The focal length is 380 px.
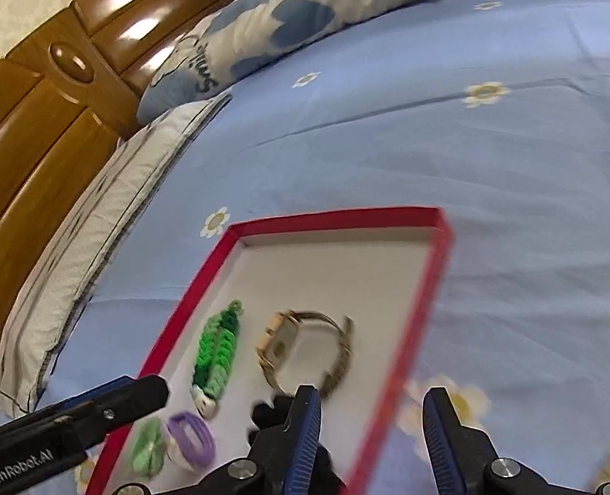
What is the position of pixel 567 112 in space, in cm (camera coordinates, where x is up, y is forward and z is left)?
(12.2, 24.8, -20.9)

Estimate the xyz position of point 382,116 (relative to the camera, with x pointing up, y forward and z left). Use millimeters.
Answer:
(143, 389, -78)

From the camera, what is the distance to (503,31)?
39.4 centimetres

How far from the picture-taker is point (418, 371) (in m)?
0.191

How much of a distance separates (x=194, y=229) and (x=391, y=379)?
0.350 meters

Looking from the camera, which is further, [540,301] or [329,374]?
[329,374]

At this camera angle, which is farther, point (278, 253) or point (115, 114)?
point (115, 114)

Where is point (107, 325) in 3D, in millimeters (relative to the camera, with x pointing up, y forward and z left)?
(-92, 449, 264)

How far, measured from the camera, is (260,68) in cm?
82.6

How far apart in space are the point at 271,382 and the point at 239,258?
0.498 feet

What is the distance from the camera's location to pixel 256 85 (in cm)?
74.6

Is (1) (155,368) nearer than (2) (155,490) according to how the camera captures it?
No

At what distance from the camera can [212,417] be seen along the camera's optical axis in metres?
0.249

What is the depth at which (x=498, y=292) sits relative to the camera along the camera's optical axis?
7.65 inches

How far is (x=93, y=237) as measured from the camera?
0.603 metres

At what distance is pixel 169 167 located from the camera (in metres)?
0.704

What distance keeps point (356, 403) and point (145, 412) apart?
0.376 ft

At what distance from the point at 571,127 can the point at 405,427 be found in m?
0.254

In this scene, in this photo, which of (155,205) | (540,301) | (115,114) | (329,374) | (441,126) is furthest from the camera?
(115,114)

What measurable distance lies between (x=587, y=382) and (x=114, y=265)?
0.617 meters

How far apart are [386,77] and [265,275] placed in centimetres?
30.8

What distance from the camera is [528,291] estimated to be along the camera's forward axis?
7.18 inches

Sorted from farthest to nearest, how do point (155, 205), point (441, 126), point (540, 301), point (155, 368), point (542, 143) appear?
point (155, 205)
point (441, 126)
point (155, 368)
point (542, 143)
point (540, 301)
